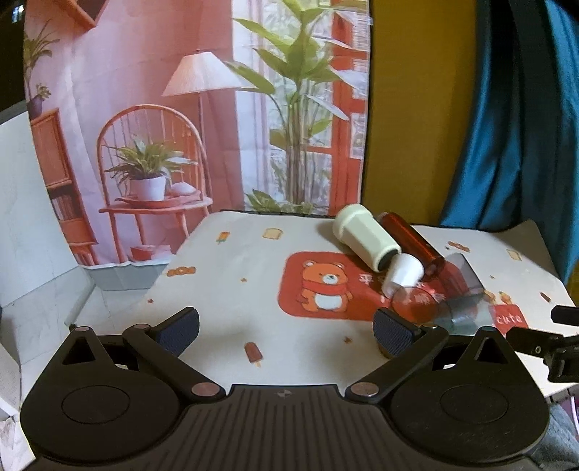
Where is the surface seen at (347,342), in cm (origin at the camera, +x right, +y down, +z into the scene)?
(9.2, 14.3, 38.0)

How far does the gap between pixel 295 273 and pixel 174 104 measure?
605 millimetres

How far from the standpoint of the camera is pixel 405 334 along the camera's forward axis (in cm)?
10.1

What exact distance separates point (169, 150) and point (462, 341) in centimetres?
87.0

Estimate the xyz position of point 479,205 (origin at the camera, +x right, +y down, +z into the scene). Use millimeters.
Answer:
(526, -112, 595)

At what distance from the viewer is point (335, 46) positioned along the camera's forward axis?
0.599 metres

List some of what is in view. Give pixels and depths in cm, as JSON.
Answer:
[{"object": "brown cup", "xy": [422, 308], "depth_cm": 42.6}]

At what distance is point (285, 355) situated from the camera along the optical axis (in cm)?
36.4

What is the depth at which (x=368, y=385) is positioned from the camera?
0.061 metres

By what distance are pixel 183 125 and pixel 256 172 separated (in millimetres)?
275

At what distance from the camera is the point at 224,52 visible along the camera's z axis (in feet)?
1.948

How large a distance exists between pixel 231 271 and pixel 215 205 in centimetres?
43.4

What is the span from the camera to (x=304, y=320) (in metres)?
0.419

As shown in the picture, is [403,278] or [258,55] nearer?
[403,278]

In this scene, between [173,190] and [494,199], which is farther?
[173,190]

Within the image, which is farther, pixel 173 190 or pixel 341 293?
pixel 173 190

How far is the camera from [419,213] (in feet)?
2.402

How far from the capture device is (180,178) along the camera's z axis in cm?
81.5
